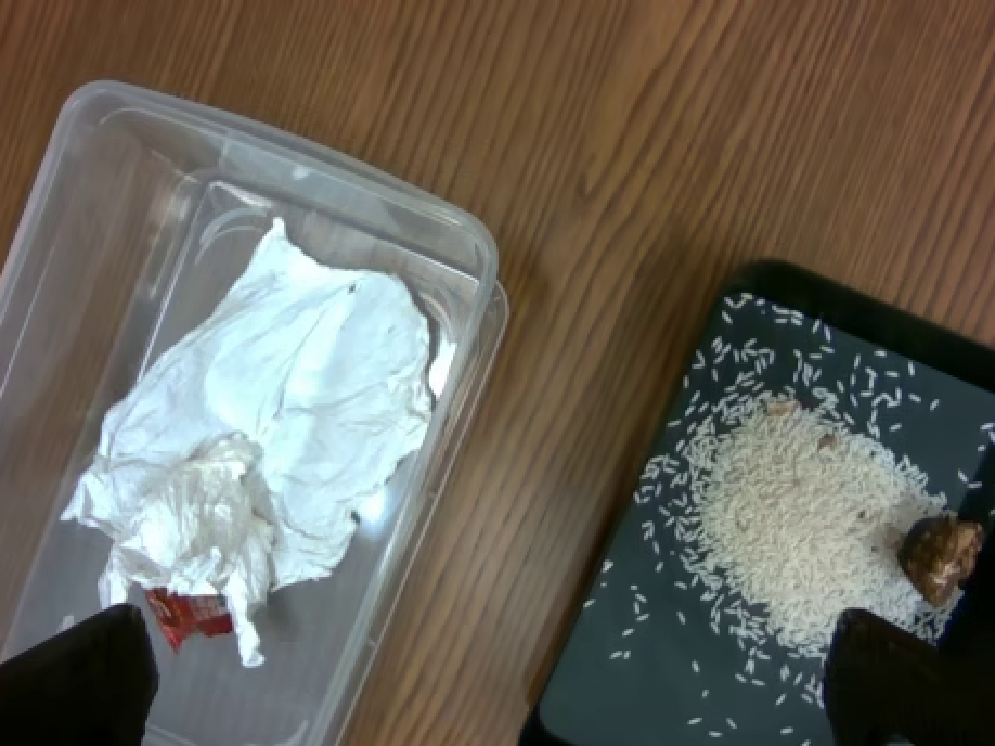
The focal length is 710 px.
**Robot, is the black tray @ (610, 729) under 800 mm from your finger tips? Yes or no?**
Yes.

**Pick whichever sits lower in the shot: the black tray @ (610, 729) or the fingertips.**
The black tray @ (610, 729).

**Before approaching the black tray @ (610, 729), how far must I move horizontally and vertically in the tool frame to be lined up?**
Right 63 mm / down 241 mm.

